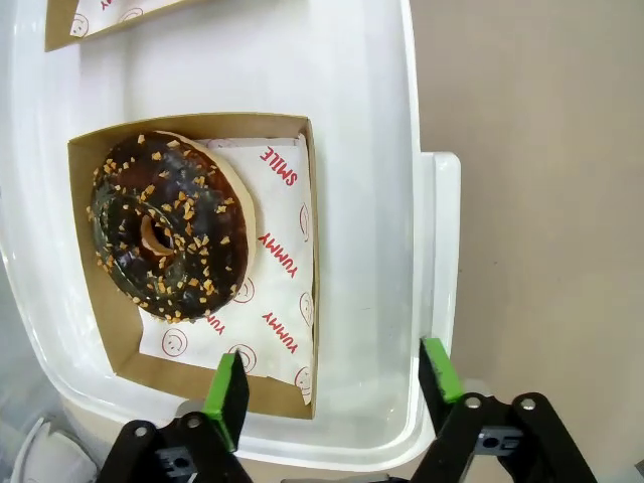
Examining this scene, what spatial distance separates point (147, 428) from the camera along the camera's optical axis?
0.292 feet

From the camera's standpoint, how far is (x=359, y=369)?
187 millimetres

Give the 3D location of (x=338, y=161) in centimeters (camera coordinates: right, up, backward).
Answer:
(0.8, 3.7, -15.9)

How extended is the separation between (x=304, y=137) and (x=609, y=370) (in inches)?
9.24

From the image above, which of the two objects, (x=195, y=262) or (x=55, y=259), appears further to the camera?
(x=55, y=259)

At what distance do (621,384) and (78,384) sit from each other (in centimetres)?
41.6

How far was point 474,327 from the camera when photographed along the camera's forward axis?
17.9cm

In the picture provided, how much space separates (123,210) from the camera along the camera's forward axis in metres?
0.149

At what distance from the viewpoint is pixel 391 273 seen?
16.8 cm

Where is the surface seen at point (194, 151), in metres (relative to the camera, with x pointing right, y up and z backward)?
(-0.052, 0.039, -0.141)

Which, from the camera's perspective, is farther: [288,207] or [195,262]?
[288,207]

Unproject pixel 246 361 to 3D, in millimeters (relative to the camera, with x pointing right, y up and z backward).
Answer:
(-43, -67, -200)

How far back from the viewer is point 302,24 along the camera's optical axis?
0.143 metres

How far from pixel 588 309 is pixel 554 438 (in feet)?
0.420

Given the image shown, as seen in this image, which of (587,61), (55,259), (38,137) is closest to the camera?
(587,61)

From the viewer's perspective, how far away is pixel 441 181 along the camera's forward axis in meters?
0.138

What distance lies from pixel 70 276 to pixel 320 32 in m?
0.225

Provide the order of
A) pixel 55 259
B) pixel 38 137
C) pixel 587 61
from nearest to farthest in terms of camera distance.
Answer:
pixel 587 61, pixel 38 137, pixel 55 259

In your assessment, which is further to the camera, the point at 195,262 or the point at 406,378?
the point at 406,378

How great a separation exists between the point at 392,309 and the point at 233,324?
8.7 centimetres

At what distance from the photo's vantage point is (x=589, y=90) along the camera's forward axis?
0.132m

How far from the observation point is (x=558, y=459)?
67 millimetres

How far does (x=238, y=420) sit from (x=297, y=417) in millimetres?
66
